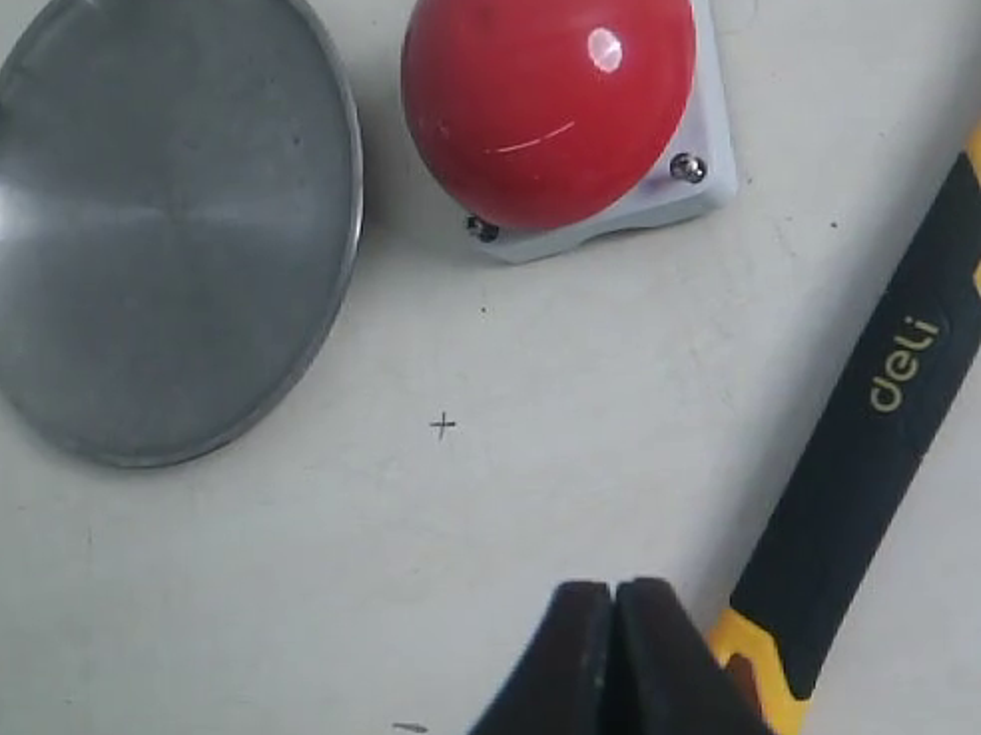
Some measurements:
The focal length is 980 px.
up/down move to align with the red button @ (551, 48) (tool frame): Up: 7cm.
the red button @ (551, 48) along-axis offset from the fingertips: 17cm.
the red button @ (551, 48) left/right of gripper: Left.
